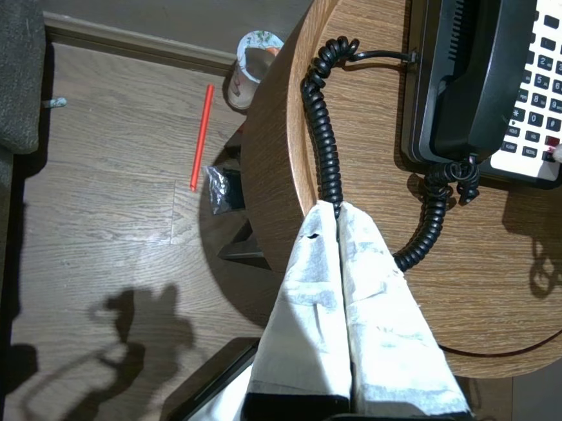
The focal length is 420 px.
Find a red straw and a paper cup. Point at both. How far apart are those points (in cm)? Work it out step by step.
Red straw: at (210, 87), depth ~ 91.7 cm
Paper cup: at (259, 46), depth ~ 76.6 cm
Offset in the image plane ~ 12.4 cm
Depth offset = 91.7 - 76.6 = 15.1 cm
Straight-line distance = sqrt(offset in the image plane**2 + depth offset**2) = sqrt(12.4**2 + 15.1**2) = 19.5 cm
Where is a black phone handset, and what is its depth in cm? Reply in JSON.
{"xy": [485, 87], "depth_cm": 29.1}
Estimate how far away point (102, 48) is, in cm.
83.4
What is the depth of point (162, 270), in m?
0.86
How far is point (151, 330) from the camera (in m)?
0.85
